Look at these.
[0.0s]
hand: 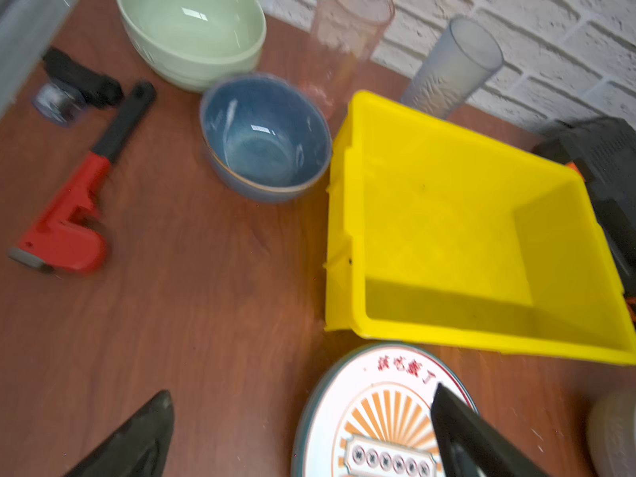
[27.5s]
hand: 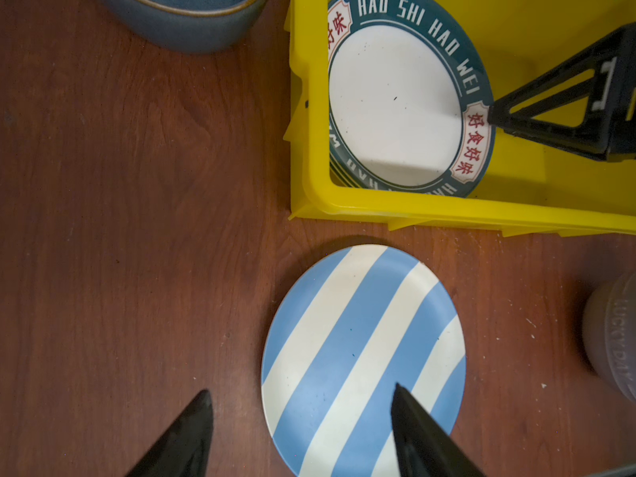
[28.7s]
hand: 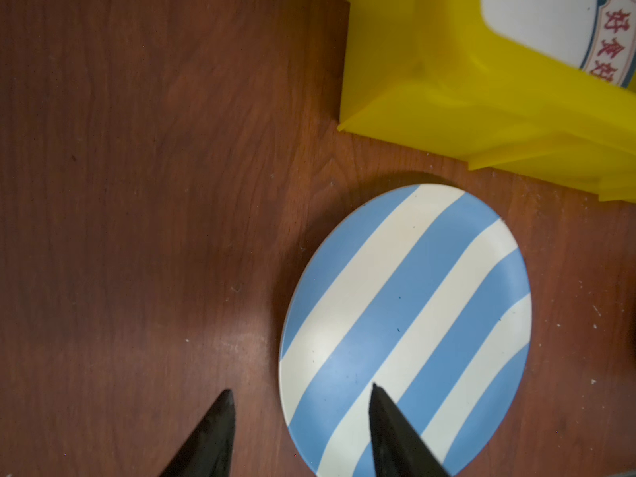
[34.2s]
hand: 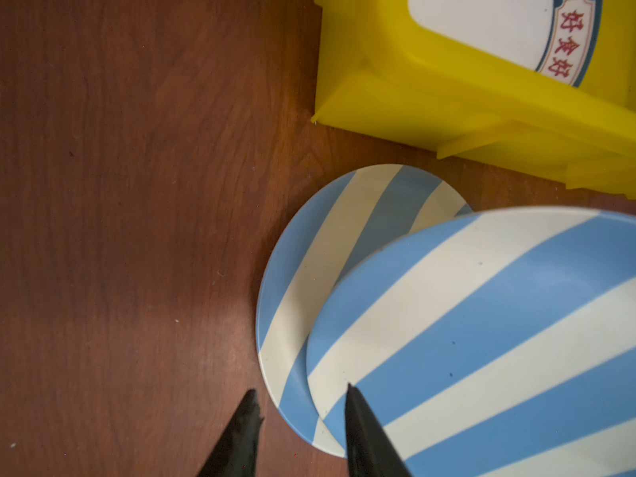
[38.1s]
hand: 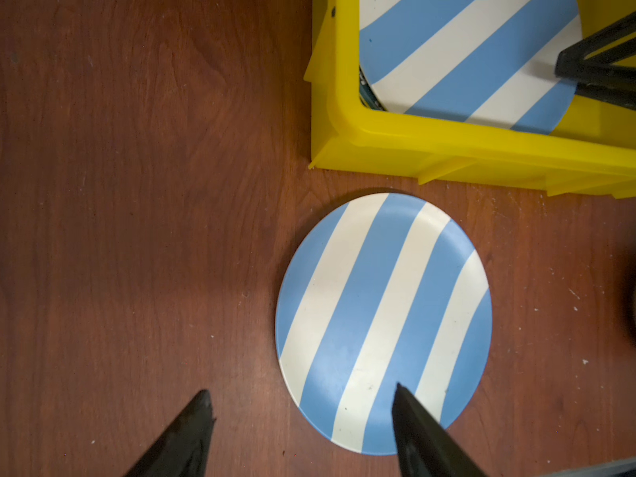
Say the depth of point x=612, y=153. 6.8 inches
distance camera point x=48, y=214 6.6 inches
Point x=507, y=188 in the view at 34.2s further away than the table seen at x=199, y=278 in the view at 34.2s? yes
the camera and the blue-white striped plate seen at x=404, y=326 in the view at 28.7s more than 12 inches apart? no
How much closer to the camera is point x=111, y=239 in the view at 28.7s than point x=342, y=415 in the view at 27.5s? 4.2 inches
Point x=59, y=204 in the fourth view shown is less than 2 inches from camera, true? no
